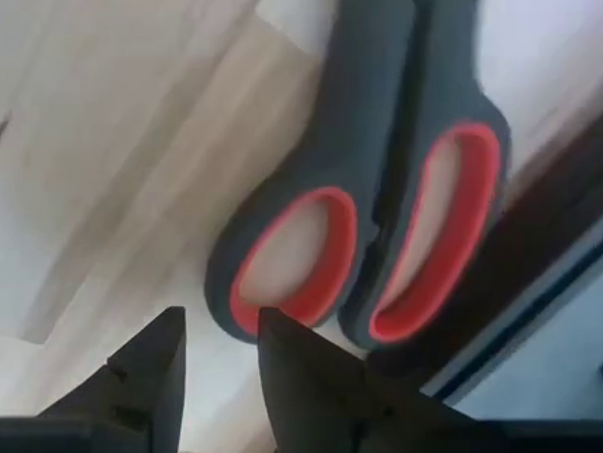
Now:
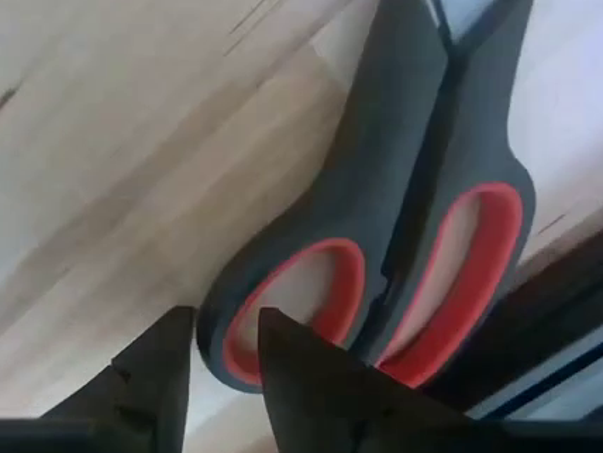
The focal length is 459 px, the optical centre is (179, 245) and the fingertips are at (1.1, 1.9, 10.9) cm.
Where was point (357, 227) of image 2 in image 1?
[344, 173]
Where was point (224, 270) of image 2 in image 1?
[223, 233]
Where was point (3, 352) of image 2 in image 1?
[53, 351]
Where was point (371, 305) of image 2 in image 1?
[365, 251]
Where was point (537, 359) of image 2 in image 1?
[531, 278]
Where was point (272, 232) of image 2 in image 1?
[267, 187]
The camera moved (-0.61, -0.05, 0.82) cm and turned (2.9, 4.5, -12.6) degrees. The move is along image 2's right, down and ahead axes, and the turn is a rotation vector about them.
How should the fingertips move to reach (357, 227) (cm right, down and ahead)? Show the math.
Match in image 1: (344, 173)
Lens distortion: small
With the camera's turn undone = (344, 173) rotated by (-2.9, -4.5, 12.6) degrees = (313, 231)
Disparity in x = 313 - 357 = -44 px
Pixels from centre = 313 - 179 = 134 px
Depth = (focal length · move right - pixels from centre · move ahead) / disparity = (459 · (-0.61) - 134 · 0.82) / (-44) = (-279.99 - 109.88) / (-44) = -389.87 / (-44) = 8.9 cm
Right of the camera = (x - centre x) · depth / focal length = (357 - 179) · 8.9 / 459 = 3.5 cm
Down from the camera = (y - centre y) · depth / focal length = (227 - 245) · 8.9 / 459 = -0.3 cm
From the fingertips = (right, down, depth) - fingertips = (3.5, -0.3, 8.9) - (1.1, 1.9, 10.9) = (2.4, -2.2, -2.0) cm
Would closing now pinch that exact spot? no
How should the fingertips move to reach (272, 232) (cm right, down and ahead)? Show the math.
Match in image 1: (267, 187)
Lens distortion: small
With the camera's turn undone = (267, 187) rotated by (-2.9, -4.5, 12.6) degrees = (238, 227)
Disparity in x = 238 - 272 = -34 px
Pixels from centre = 238 - 179 = 59 px
Depth = (focal length · move right - pixels from centre · move ahead) / disparity = (459 · (-0.61) - 59 · 0.82) / (-34) = (-279.99 - 48.38) / (-34) = -328.37 / (-34) = 9.7 cm
Right of the camera = (x - centre x) · depth / focal length = (272 - 179) · 9.7 / 459 = 2.0 cm
Down from the camera = (y - centre y) · depth / focal length = (232 - 245) · 9.7 / 459 = -0.3 cm
From the fingertips = (right, down, depth) - fingertips = (2.0, -0.3, 9.7) - (1.1, 1.9, 10.9) = (0.9, -2.2, -1.2) cm
Would closing now pinch that exact spot? no
